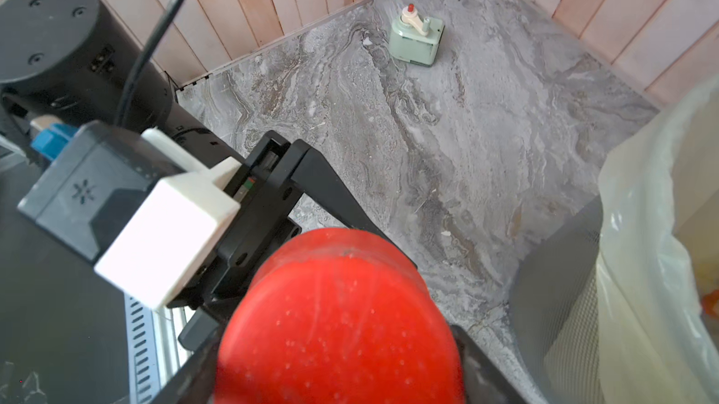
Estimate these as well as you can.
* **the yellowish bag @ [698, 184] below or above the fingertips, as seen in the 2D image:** Above.
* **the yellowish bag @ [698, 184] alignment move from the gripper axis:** Right: 26 centimeters and down: 2 centimeters.
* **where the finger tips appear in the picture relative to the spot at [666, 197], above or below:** Below.
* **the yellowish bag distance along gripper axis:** 13 centimeters.
